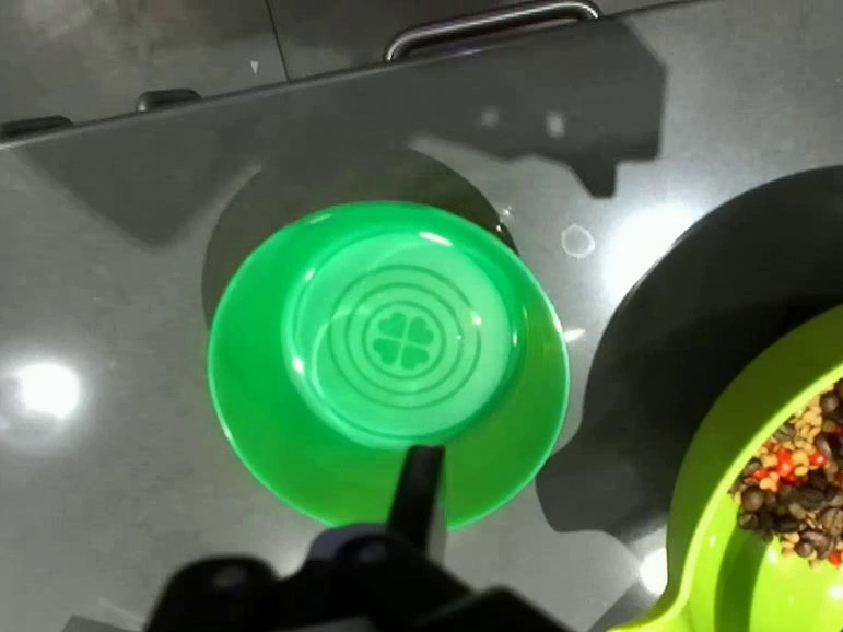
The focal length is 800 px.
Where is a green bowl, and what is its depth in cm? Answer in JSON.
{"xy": [387, 342], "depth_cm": 30.8}
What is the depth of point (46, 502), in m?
0.34
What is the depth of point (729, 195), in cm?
29.6
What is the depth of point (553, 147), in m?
0.29
